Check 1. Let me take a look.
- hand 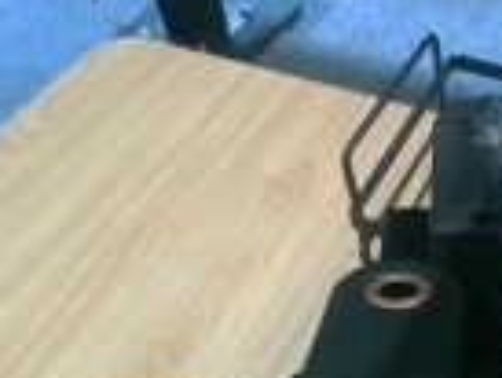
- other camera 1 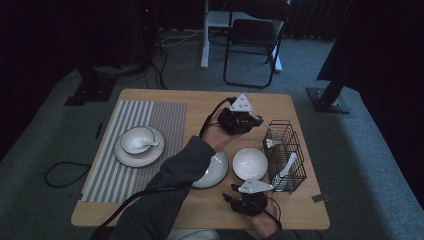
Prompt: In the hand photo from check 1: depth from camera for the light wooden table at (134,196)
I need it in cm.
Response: 45.0

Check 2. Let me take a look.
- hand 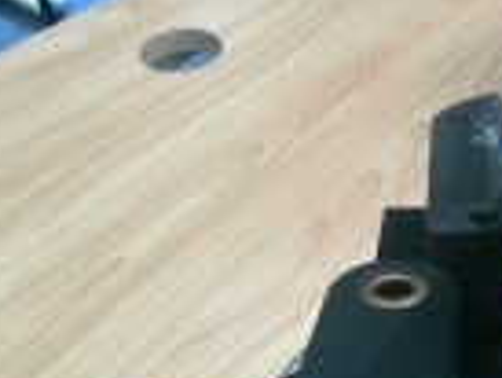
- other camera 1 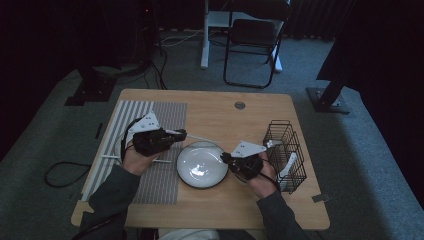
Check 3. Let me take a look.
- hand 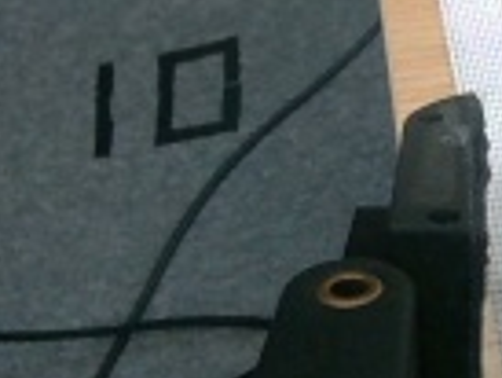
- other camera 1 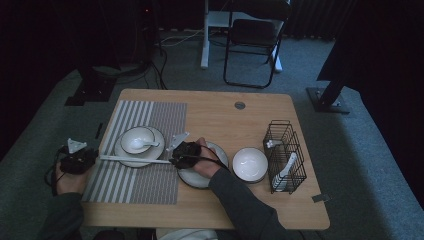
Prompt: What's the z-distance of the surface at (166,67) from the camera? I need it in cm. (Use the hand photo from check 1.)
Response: 52.4

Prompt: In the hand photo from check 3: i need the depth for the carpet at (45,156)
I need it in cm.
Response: 106.6

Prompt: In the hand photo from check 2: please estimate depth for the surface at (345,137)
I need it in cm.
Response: 44.1

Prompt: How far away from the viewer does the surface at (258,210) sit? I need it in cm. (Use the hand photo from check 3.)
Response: 93.7

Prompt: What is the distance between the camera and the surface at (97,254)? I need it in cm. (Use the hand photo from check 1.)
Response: 42.7

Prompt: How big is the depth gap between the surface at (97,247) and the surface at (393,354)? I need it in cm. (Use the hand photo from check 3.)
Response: 91.3

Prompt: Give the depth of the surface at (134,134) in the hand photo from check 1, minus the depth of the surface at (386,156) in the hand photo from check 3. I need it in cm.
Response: -43.1

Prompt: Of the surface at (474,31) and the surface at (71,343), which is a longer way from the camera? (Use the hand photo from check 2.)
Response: surface at (474,31)

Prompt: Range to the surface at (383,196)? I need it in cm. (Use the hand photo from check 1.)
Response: 41.3

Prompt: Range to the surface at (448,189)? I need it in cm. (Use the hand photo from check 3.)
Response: 8.3

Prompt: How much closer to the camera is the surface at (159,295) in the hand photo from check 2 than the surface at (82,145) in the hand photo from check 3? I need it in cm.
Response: 68.3

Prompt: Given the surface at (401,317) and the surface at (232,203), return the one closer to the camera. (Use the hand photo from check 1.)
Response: surface at (401,317)

